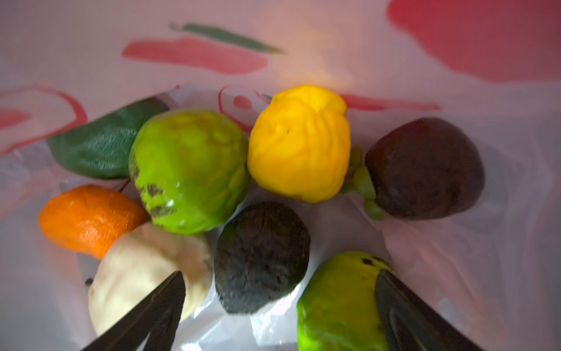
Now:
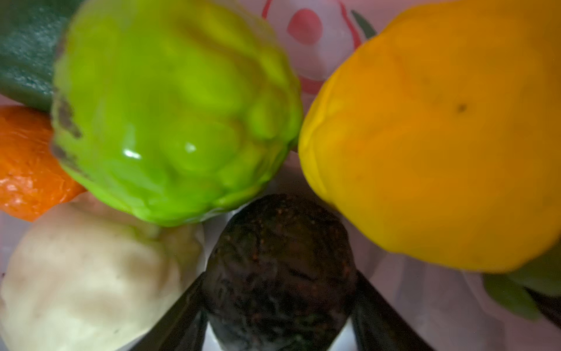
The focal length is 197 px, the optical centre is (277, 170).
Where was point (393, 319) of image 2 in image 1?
on the gripper
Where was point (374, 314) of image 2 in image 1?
on the gripper
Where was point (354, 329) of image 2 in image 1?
on the gripper
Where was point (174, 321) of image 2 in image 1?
on the gripper
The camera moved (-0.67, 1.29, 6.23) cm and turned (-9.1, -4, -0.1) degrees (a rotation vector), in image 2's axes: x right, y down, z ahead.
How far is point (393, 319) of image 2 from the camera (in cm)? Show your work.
In image 1: it moves with the camera, so can't triangulate
Depth ≈ 6.4 cm
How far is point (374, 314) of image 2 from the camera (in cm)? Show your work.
In image 1: it moves with the camera, so can't triangulate
Depth ≈ 6.8 cm
